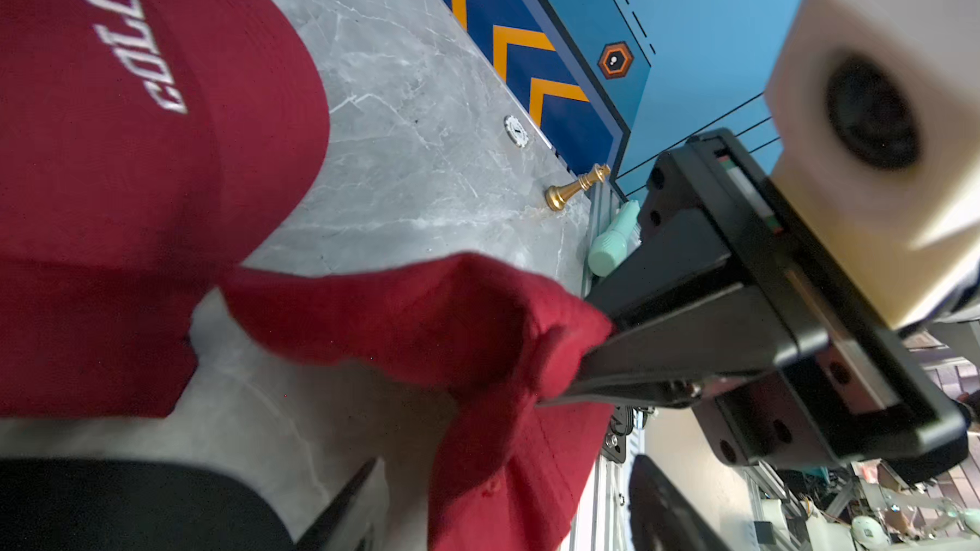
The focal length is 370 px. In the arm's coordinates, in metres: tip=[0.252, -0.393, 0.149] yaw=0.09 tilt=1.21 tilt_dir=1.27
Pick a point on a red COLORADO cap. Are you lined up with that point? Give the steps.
Red COLORADO cap: at (165, 125)
Where the gripper would land if it went straight down: (443, 482)
Error right in the image ≈ -0.104 m
Error up in the image ≈ 0.103 m
Image right, in the arm's axes = (cos(yaw), sin(yaw)) = (cos(0.09), sin(0.09)) = (0.996, 0.090)
Image up, in the arm's axes = (-sin(yaw), cos(yaw)) = (-0.090, 0.996)
Move = error right × image right + error up × image up = -0.104 × (0.996, 0.090) + 0.103 × (-0.090, 0.996) = (-0.113, 0.093) m
Target = tip + move = (0.252, -0.393) + (-0.113, 0.093) = (0.139, -0.300) m
Length of the move = √((-0.113)² + 0.093²) = 0.146 m
Lined up (within 0.02 m)? 0.146 ≥ 0.02, so no
